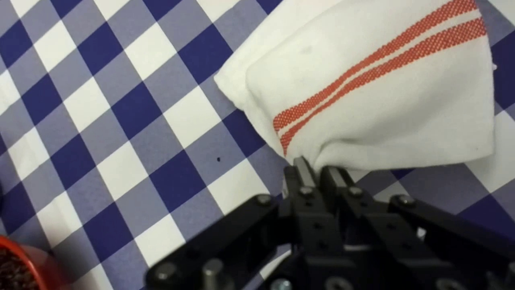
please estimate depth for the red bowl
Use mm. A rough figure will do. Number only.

250

